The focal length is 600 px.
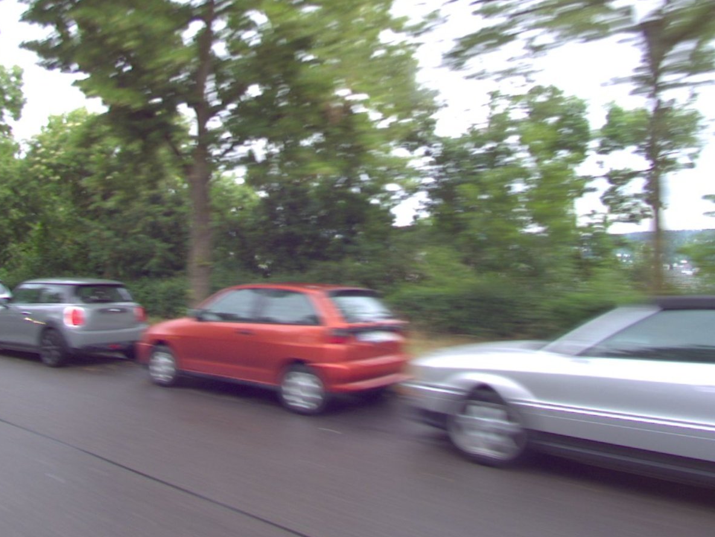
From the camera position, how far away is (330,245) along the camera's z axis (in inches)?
685

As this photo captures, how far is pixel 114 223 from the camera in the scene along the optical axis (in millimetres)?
19487

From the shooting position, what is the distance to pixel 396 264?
15250mm

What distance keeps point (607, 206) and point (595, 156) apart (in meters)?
3.17

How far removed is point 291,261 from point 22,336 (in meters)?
7.86

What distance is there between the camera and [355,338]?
6398mm

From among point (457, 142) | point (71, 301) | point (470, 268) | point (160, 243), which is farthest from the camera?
point (160, 243)

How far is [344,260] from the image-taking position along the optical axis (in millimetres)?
17144

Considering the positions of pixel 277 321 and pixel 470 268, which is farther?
pixel 470 268

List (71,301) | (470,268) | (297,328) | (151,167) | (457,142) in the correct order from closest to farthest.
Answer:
(297,328) < (71,301) < (151,167) < (470,268) < (457,142)

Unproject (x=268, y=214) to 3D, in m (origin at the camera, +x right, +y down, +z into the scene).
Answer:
(-2.49, -1.44, 16.47)

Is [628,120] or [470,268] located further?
[628,120]

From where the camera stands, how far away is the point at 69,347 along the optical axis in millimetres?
9048

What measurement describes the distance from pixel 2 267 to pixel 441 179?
1033 inches

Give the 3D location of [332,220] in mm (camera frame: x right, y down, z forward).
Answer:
(-717, -1330, 17008)

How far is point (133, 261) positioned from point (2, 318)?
9.33 m

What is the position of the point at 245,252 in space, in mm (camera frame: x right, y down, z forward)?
(-3219, -430, 16982)

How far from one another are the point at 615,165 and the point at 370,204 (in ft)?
28.5

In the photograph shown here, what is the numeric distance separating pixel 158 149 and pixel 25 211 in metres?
13.6

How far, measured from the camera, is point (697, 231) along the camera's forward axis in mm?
17565

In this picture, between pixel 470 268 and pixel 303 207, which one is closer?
pixel 470 268

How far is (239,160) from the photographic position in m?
10.6

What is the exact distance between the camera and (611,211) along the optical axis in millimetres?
17414
